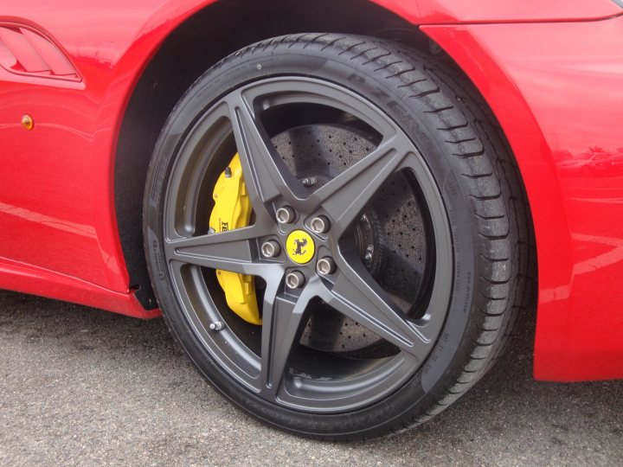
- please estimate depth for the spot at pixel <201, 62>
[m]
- around 1.94 m
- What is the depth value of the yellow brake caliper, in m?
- around 1.89 m
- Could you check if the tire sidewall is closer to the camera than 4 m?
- yes
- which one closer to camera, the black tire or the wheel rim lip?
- the black tire
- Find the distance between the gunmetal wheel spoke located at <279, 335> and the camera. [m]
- around 1.80 m
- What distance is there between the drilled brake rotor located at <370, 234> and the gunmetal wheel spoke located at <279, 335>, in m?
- around 0.23 m
